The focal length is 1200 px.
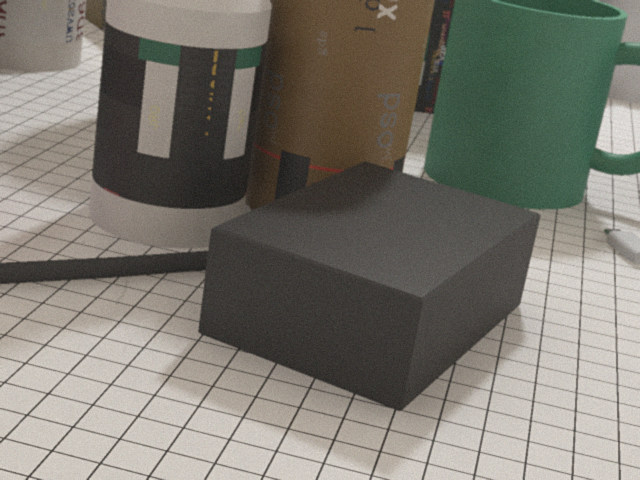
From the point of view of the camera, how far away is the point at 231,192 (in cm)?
42.8

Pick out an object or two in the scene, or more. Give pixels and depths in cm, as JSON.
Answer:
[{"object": "plug", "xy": [624, 243], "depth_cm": 48.6}]

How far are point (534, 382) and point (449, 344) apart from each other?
1.22 inches

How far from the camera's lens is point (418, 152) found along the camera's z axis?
0.59 metres

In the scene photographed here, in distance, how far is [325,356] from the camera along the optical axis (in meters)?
0.34

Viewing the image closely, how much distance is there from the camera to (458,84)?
0.53 meters

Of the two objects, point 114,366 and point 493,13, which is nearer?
point 114,366

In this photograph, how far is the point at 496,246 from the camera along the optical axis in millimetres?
372

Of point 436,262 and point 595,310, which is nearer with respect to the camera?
point 436,262

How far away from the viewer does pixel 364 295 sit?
1.086 ft

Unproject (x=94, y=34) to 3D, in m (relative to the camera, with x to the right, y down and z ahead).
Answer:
(-0.136, -0.124, 0.722)

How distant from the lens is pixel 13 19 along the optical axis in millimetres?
606

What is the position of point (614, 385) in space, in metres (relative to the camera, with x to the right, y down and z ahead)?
(0.092, 0.045, 0.373)

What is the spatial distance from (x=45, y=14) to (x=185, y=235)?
9.36 inches

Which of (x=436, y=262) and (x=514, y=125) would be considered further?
(x=514, y=125)

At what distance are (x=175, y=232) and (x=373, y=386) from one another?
0.12 m

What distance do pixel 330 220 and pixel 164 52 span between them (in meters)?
0.08

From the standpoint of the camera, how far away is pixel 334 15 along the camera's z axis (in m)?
0.42
